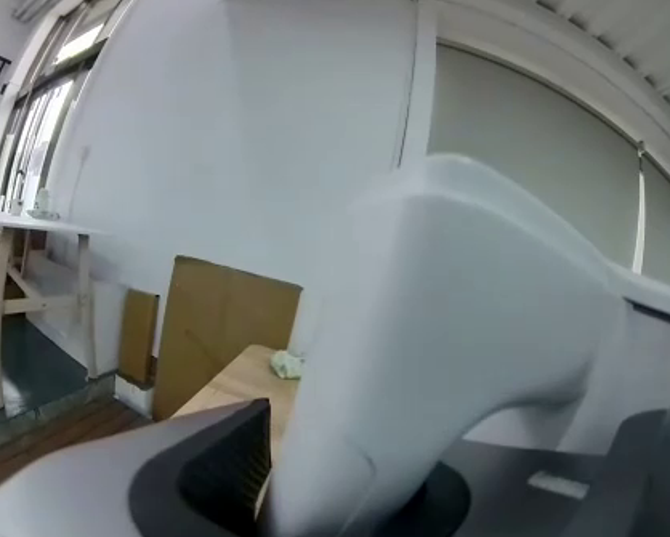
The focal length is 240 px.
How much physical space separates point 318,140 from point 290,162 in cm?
15.3

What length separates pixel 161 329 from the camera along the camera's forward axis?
0.970 meters

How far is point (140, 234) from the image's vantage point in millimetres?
1003

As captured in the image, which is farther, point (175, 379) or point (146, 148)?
point (146, 148)

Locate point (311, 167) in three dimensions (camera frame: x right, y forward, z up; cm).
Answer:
(-9.0, 98.6, 42.7)

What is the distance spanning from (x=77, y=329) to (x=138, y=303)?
1.300 feet

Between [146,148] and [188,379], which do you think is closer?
[188,379]

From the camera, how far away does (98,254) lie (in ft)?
3.312

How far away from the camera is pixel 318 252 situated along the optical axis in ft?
3.212

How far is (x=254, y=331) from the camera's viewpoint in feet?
3.133

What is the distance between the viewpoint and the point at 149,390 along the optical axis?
2.910ft

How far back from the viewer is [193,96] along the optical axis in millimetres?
1013

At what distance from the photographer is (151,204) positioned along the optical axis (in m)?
1.007

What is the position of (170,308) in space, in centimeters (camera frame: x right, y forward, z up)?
(-76.2, 95.8, -18.0)

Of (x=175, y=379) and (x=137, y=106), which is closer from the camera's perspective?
(x=175, y=379)

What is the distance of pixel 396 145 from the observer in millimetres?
979

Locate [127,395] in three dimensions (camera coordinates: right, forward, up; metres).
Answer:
(-1.042, 0.857, -0.641)

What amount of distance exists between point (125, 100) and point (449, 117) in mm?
1912

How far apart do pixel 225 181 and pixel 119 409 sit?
1.234 metres

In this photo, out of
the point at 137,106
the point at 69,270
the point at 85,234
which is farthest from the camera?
the point at 137,106

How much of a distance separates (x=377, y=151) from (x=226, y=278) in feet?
2.736

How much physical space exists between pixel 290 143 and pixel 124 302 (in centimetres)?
113.9

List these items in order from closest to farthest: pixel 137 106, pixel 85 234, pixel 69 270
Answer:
pixel 85 234 < pixel 69 270 < pixel 137 106
